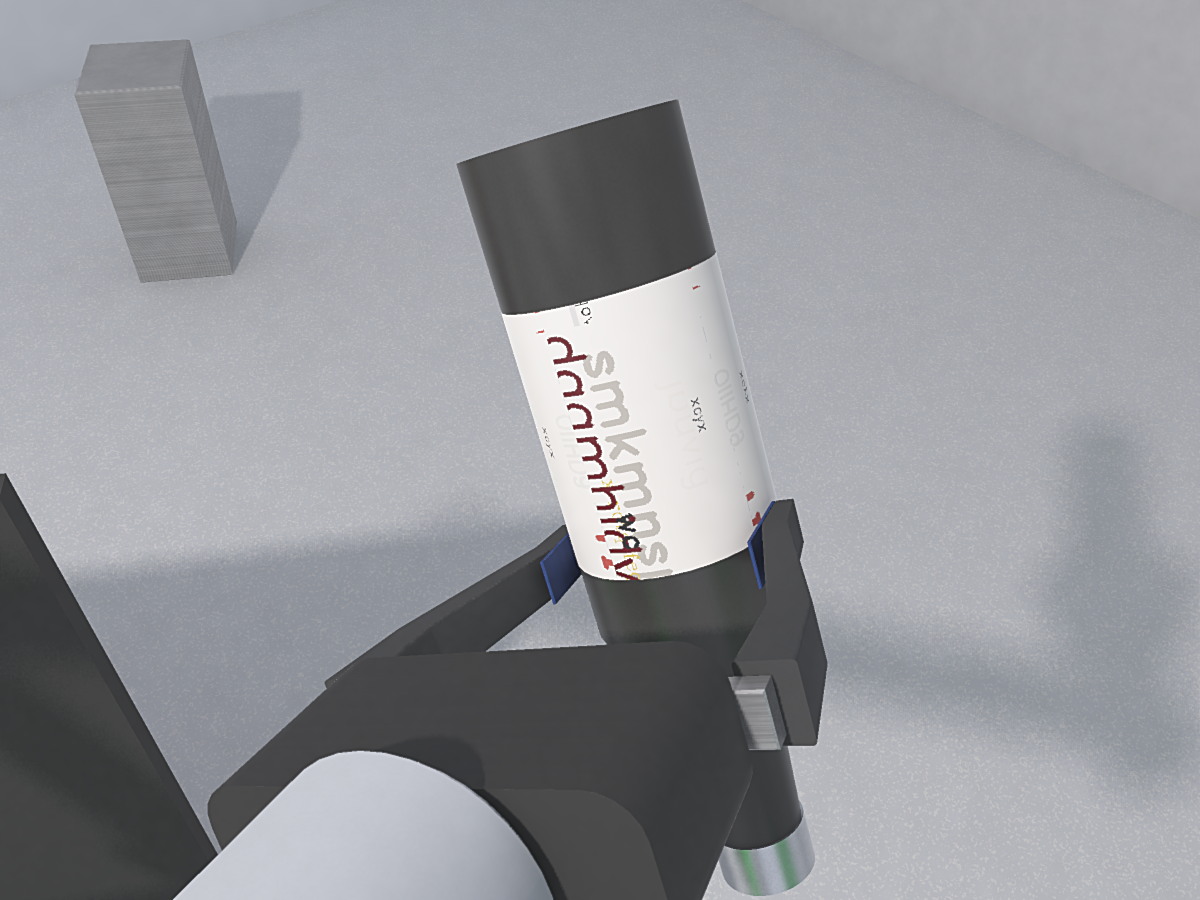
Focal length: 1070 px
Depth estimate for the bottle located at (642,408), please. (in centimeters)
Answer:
27cm.
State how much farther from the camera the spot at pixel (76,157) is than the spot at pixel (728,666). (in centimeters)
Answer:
225cm.
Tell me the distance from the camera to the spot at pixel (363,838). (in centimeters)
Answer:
16cm.
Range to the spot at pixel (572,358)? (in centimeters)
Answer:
27cm.
